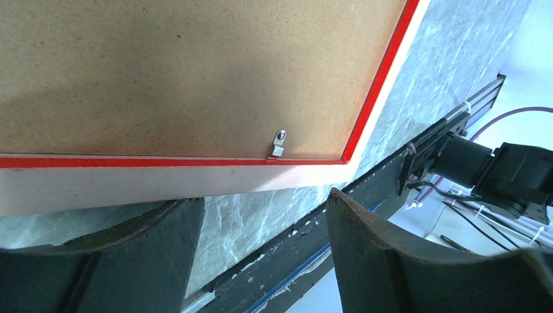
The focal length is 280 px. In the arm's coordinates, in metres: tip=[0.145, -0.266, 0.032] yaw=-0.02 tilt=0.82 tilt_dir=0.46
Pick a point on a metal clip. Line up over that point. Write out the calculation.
Metal clip: at (281, 135)
Going straight down, the gripper lands at: (246, 178)
Offset right in the picture ≈ 0.031 m
Offset up in the picture ≈ 0.017 m
Picture right, in the arm's axes = (cos(yaw), sin(yaw)) = (cos(-0.02), sin(-0.02)) = (1.000, -0.020)
Picture up, in the arm's axes = (-sin(yaw), cos(yaw)) = (0.020, 1.000)
Move = offset right × picture right + offset up × picture up = 0.031 × (1.000, -0.020) + 0.017 × (0.020, 1.000) = (0.031, 0.016) m
Target = tip + move = (0.145, -0.266) + (0.031, 0.016) = (0.176, -0.250) m
Length of the move = √(0.031² + 0.016²) = 0.035 m
Lined up already (within 0.02 m)? 0.035 ≥ 0.02, so no
